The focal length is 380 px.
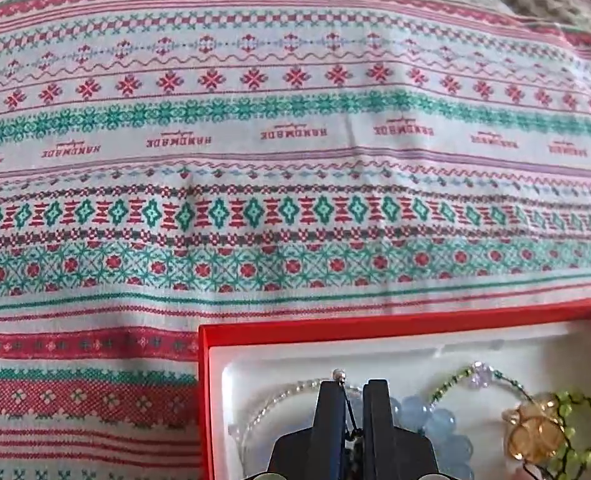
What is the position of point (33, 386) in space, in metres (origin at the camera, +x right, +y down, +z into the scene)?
(-0.120, 0.062, 0.173)

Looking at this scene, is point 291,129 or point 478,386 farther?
point 291,129

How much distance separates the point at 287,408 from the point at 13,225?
173 mm

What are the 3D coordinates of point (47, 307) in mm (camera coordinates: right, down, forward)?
(-123, 30, 198)

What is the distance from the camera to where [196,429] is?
0.183 meters

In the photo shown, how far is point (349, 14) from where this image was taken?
0.327 m

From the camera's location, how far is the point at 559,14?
502 mm

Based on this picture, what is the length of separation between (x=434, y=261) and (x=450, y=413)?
9.6cm

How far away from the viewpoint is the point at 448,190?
270 millimetres

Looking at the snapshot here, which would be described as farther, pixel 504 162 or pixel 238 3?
pixel 238 3

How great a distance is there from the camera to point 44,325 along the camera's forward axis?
0.638 feet

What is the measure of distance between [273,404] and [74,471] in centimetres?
9.0

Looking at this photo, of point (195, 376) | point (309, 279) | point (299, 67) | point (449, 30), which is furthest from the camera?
point (449, 30)

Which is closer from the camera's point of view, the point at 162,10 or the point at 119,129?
the point at 119,129

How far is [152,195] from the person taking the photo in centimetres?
23.6

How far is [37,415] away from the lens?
0.165 m

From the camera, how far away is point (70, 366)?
18.4 centimetres

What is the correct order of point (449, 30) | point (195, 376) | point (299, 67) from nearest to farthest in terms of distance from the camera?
point (195, 376) → point (299, 67) → point (449, 30)

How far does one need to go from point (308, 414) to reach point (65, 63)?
11.59 inches

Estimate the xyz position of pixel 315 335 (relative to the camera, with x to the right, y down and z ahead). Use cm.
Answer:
(0.7, 3.5, 16.5)

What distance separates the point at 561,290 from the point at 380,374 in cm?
14.1

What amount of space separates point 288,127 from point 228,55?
76 mm

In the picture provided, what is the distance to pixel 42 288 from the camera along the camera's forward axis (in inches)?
7.91
